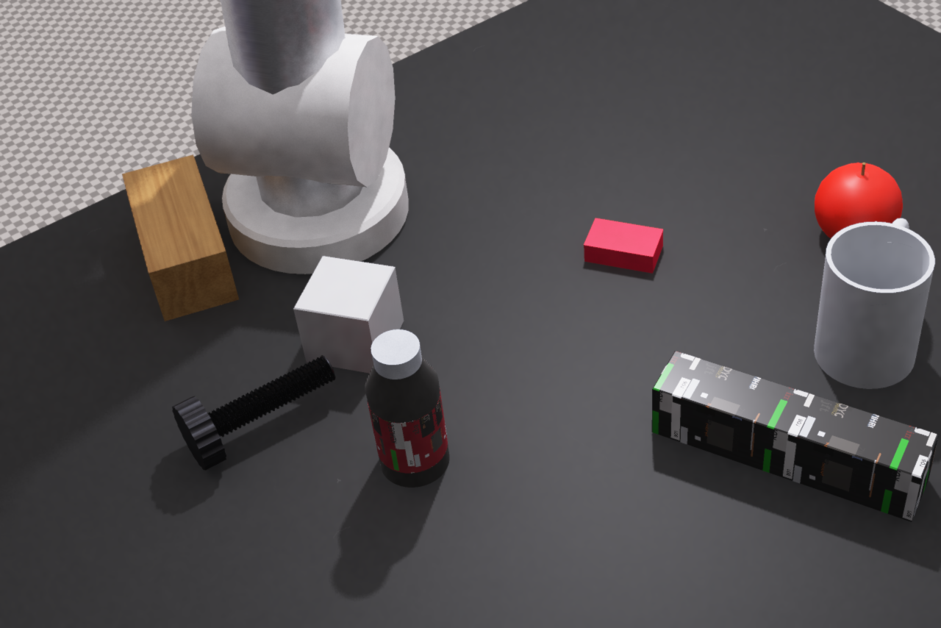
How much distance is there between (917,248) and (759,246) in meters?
0.15

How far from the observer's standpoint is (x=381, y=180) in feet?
3.59

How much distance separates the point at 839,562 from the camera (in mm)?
851

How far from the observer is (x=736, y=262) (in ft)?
3.43

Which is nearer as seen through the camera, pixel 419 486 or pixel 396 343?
pixel 396 343

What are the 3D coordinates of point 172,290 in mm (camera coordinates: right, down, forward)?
(-220, -17, 1035)

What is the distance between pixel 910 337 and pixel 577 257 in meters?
0.26

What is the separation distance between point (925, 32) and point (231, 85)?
0.62 m

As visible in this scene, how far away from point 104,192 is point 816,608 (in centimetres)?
185.9

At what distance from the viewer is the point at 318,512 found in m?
0.91

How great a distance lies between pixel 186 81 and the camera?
2.66 metres

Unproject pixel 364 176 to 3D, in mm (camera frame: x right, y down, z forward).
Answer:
(-78, -101, 1033)

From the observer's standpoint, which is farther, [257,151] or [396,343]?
[257,151]

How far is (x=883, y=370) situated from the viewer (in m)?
0.94

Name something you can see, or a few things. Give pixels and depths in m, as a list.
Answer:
- mug (869,318): 0.902 m
- block (623,245): 1.045 m

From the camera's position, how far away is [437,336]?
3.335ft

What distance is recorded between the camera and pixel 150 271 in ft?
3.34
